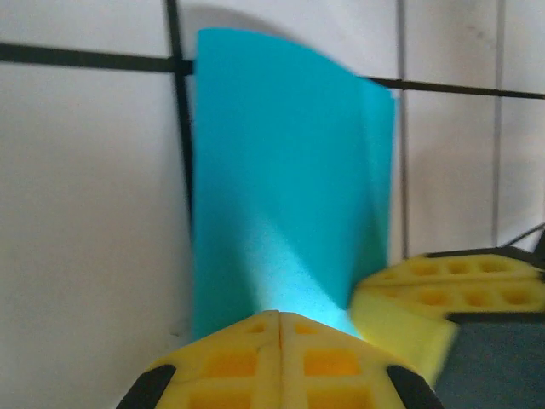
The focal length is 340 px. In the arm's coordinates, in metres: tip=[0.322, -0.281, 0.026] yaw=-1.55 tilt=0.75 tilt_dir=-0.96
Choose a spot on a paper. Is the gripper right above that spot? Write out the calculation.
Paper: pixel (281, 170)
Going straight down, the gripper lands at: (246, 312)
Offset right in the picture ≈ 0.014 m
Offset up in the picture ≈ 0.045 m
Picture right, in the arm's axes = (cos(yaw), sin(yaw)) = (cos(-1.55), sin(-1.55)) = (0.021, -1.000)
Picture up, in the arm's axes = (-sin(yaw), cos(yaw)) = (1.000, 0.021)
Move = offset right × picture right + offset up × picture up = 0.014 × (0.021, -1.000) + 0.045 × (1.000, 0.021) = (0.045, -0.013) m
Goal = tip + move = (0.322, -0.281) + (0.045, -0.013) = (0.367, -0.294) m
Distance to move = √(0.045² + (-0.013)²) = 0.047 m
Lined up (within 0.02 m)? 0.047 ≥ 0.02, so no
